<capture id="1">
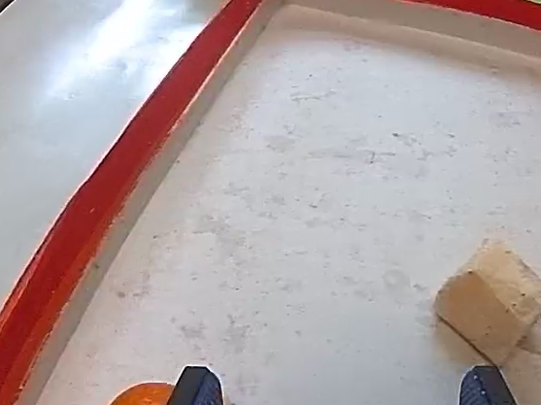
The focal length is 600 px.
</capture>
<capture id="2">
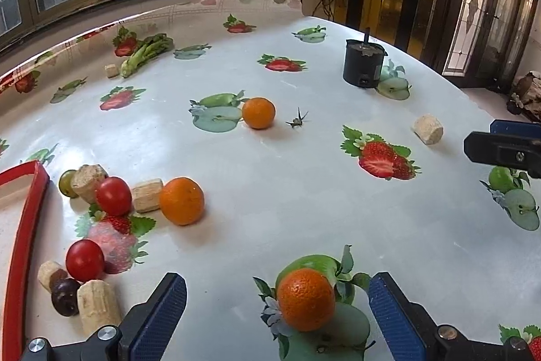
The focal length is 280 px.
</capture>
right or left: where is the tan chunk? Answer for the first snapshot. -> right
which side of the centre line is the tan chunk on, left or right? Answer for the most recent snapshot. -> left
